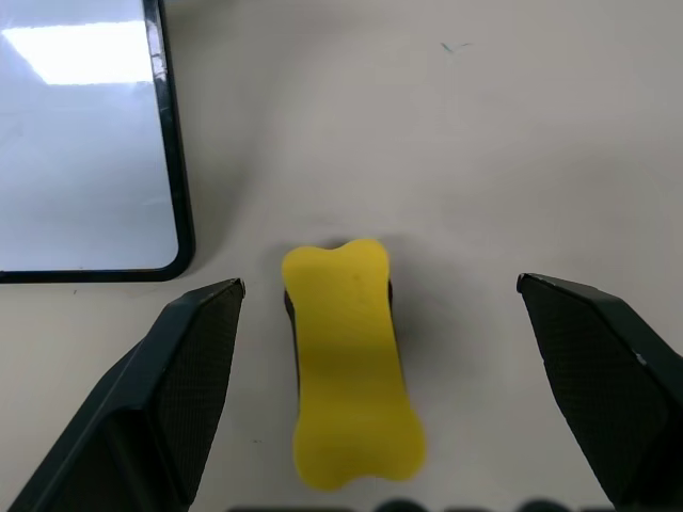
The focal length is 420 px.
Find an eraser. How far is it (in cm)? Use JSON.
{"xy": [349, 357], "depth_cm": 12.1}
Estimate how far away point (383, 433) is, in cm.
11.3
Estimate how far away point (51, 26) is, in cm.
12.3
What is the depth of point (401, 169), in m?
0.158
